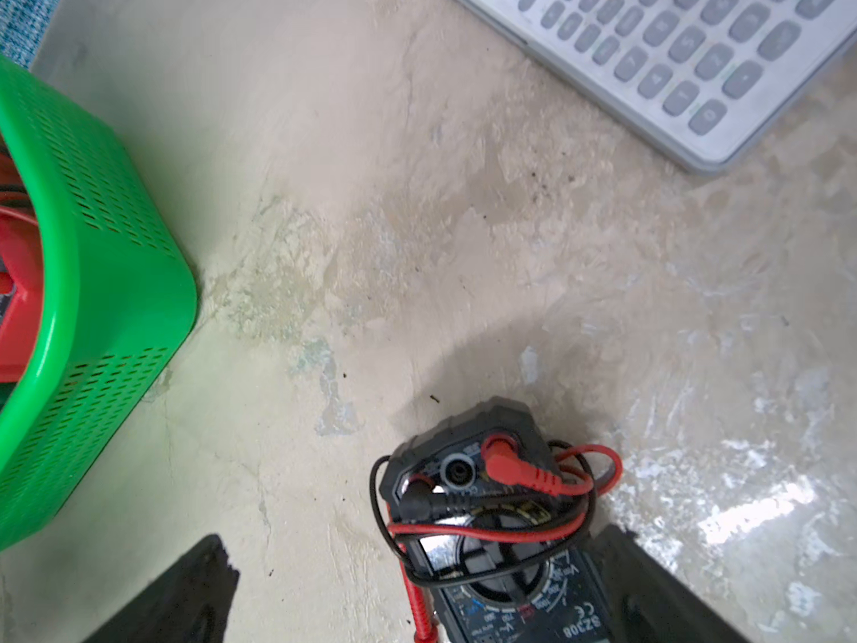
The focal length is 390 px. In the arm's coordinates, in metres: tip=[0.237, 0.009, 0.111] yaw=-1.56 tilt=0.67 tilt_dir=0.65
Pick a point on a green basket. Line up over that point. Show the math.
Green basket: at (117, 275)
Where the gripper would land: (478, 494)
Offset right in the picture ≈ -0.195 m
Offset up in the picture ≈ 0.090 m
Picture right, in the arm's axes = (cos(yaw), sin(yaw)) = (cos(-1.56), sin(-1.56)) = (0.011, -1.000)
Picture up, in the arm's axes = (-sin(yaw), cos(yaw)) = (1.000, 0.011)
Move = offset right × picture right + offset up × picture up = -0.195 × (0.011, -1.000) + 0.090 × (1.000, 0.011) = (0.088, 0.196) m
Target = tip + move = (0.237, 0.009) + (0.088, 0.196) = (0.325, 0.205) m
Length of the move = √(0.088² + 0.196²) = 0.215 m
Already lined up (within 0.02 m)? 0.215 ≥ 0.02, so no
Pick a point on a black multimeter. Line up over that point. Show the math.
Black multimeter: at (525, 623)
Where the gripper would land: (478, 494)
Offset right in the picture ≈ 0.015 m
Offset up in the picture ≈ -0.045 m
Picture right, in the arm's axes = (cos(yaw), sin(yaw)) = (cos(-1.56), sin(-1.56)) = (0.011, -1.000)
Picture up, in the arm's axes = (-sin(yaw), cos(yaw)) = (1.000, 0.011)
Move = offset right × picture right + offset up × picture up = 0.015 × (0.011, -1.000) + (-0.045) × (1.000, 0.011) = (-0.045, -0.015) m
Target = tip + move = (0.237, 0.009) + (-0.045, -0.015) = (0.192, -0.006) m
Length of the move = √((-0.045)² + (-0.015)²) = 0.047 m
Already lined up (within 0.02 m)? 0.047 ≥ 0.02, so no
